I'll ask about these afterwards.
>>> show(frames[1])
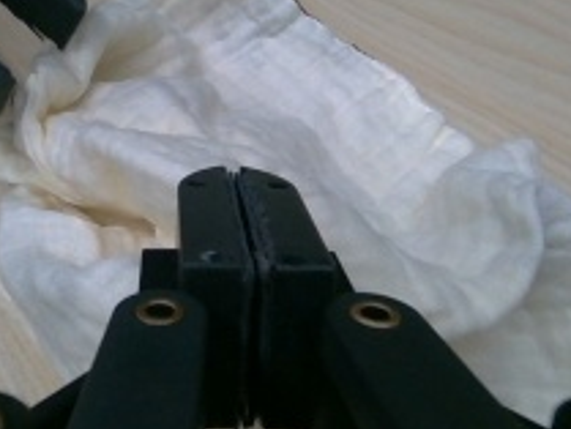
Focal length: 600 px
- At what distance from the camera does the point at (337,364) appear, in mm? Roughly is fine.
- 72 mm
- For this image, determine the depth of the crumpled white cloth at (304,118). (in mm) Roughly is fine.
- 216 mm
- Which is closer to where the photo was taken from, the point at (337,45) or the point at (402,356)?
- The point at (402,356)
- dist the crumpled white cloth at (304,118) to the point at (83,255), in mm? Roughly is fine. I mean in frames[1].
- 96 mm
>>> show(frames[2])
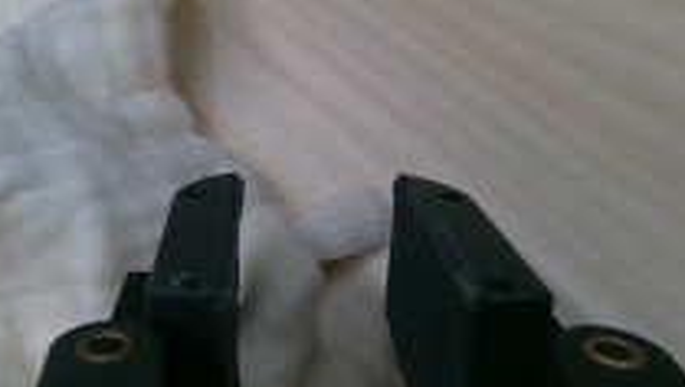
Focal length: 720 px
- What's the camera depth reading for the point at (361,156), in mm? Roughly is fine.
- 132 mm
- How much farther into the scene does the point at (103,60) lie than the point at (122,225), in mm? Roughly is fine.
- 28 mm
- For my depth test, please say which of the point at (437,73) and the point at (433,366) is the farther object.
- The point at (437,73)
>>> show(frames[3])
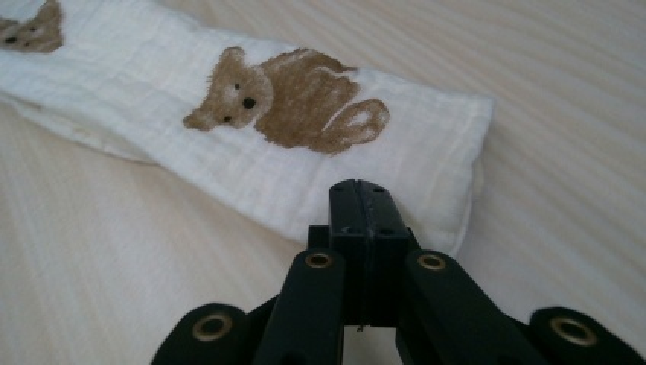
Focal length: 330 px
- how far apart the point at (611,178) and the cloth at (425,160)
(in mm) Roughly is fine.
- 76 mm
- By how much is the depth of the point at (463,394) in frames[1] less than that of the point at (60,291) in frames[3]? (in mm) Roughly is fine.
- 55 mm
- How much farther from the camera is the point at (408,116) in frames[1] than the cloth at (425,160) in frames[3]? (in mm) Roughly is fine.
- 114 mm
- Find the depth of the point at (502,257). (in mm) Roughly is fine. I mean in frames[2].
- 76 mm
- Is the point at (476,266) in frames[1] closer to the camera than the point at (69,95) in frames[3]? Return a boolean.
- False
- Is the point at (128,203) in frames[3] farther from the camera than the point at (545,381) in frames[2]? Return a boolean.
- True
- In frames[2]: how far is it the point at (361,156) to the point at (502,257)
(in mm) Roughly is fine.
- 59 mm
